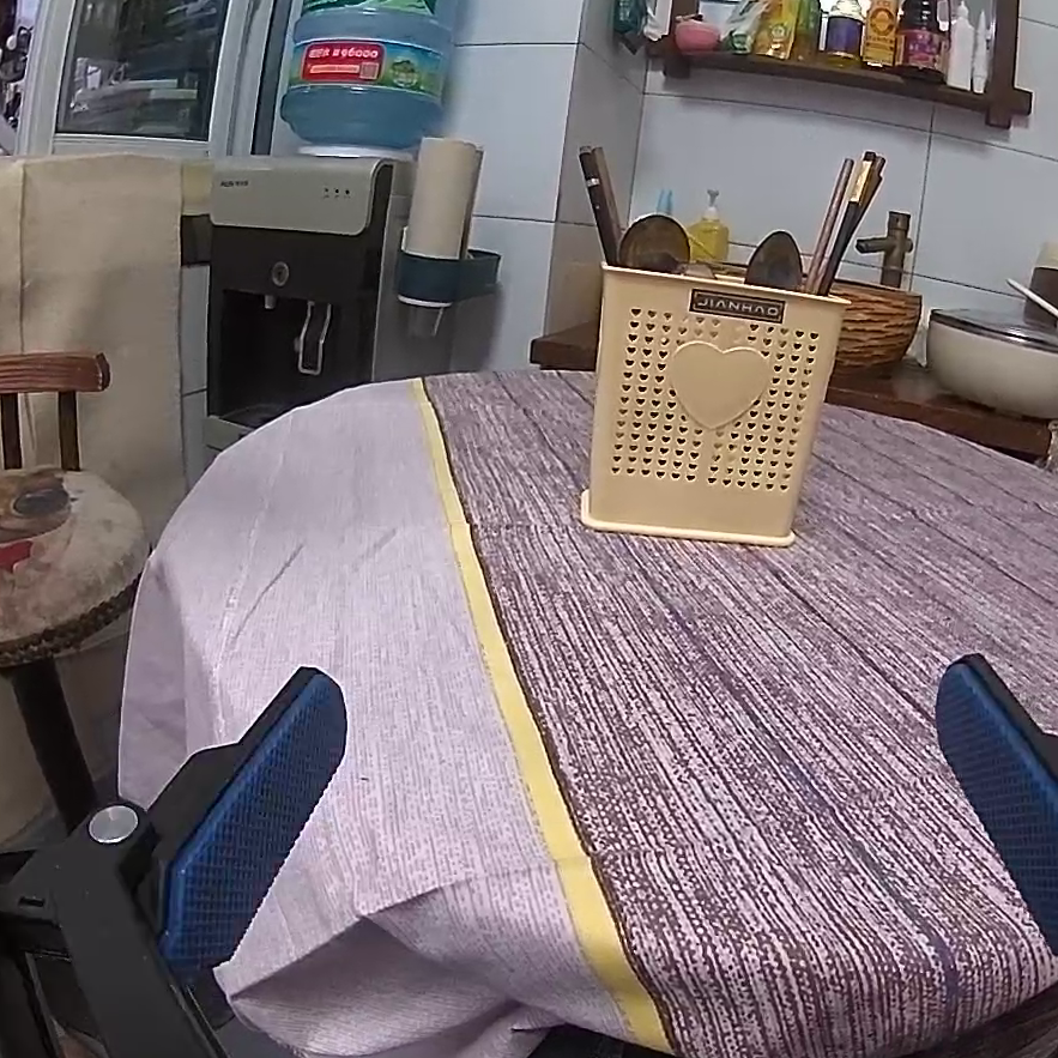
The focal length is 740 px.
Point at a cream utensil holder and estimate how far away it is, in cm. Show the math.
Pixel: (712, 374)
Edge pixels: (596, 396), (817, 421)
Size in the image = sqrt((817 - 596)^2 + (421 - 396)^2) = 222 px
Real size ≈ 13.0 cm
Depth = focal length * real size / size in the image = 740 * 13.0 / 222 = 43.3 cm
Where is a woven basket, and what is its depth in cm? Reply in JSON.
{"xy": [878, 325], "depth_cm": 104.4}
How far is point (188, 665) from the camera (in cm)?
25.9
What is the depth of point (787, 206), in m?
1.391
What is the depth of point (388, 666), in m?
0.274
